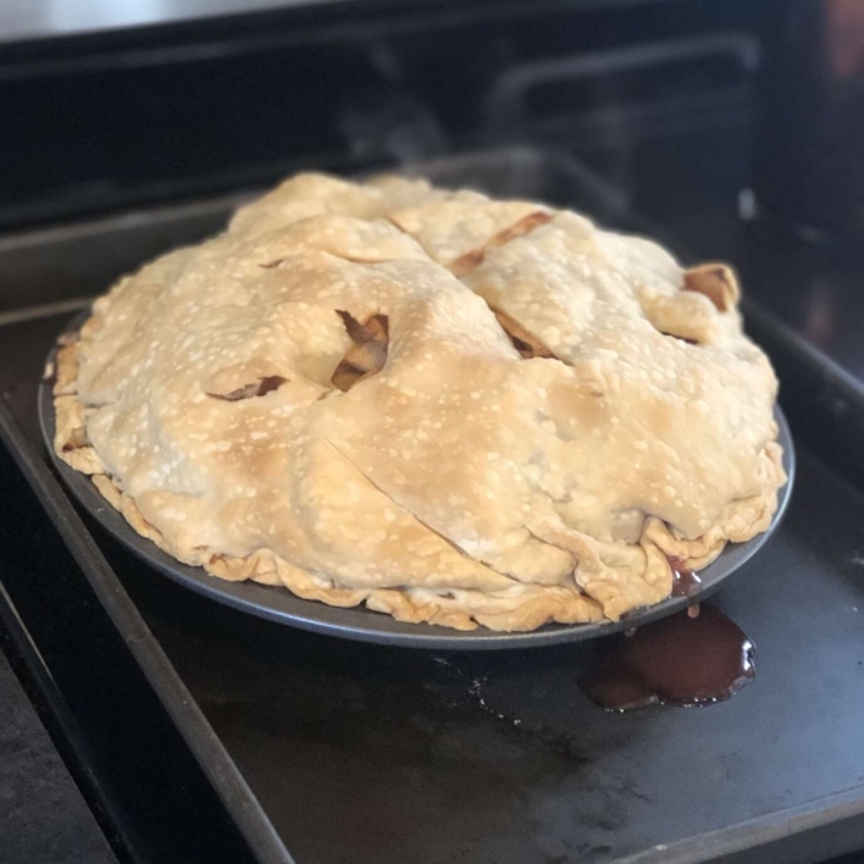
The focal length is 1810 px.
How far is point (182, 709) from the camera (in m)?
0.504
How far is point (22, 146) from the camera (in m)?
0.744
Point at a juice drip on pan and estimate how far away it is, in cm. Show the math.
Location: (671, 664)
Opposite edges: (579, 683), (752, 647)
Apparent size = √((752 - 579)² + (683 - 647)²) = 177 px
Physical size ≈ 5.4 cm
Distance = focal length × physical size / apparent size = 1810 × 5.4 / 177 = 55.2 cm
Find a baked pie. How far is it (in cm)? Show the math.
Location: (429, 405)
Opposite edges: (61, 376), (775, 434)
Apparent size = √((775 - 61)² + (434 - 376)²) = 716 px
Physical size ≈ 21.7 cm
Distance = focal length × physical size / apparent size = 1810 × 21.7 / 716 = 54.9 cm
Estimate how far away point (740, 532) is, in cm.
55.4
